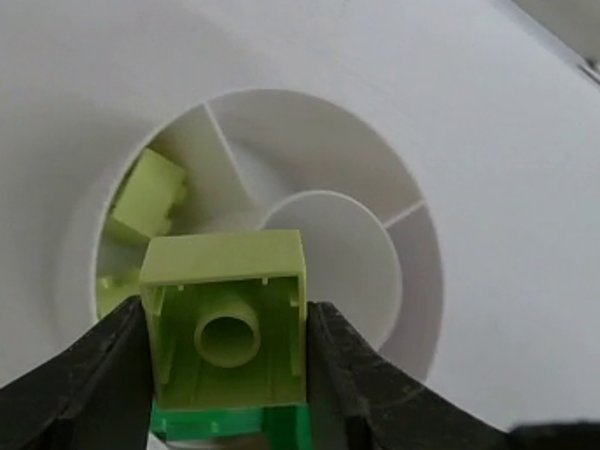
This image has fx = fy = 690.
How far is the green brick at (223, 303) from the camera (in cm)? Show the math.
Physical span ≈ 3.6 cm
Endpoints: (219, 232), (229, 407)
Apparent span = sqrt((229 - 219)^2 + (407 - 232)^2) = 175 px
Depth = focal length * physical span / apparent span = 690 * 3.6 / 175 = 14.2 cm
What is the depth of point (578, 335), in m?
0.457
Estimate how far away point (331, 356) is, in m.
0.107
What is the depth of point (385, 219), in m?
0.282
